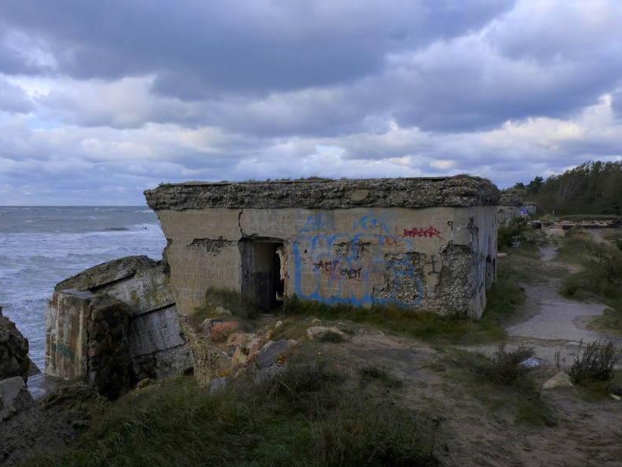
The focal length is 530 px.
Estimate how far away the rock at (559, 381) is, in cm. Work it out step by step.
Edge pixels: (541, 388), (573, 384)
Physical span: about 34.0 cm
Span in pixels = sqrt((573 - 541)^2 + (388 - 384)^2) = 32 px
Depth = focal length * physical span / span in pixels = 530 * 34.0 / 32 = 563.1 cm
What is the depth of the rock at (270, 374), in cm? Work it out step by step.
Edge pixels: (254, 379), (286, 367)
Physical span: about 33.2 cm
Span in pixels = sqrt((286 - 254)^2 + (379 - 367)^2) = 34 px
Depth = focal length * physical span / span in pixels = 530 * 33.2 / 34 = 517.5 cm
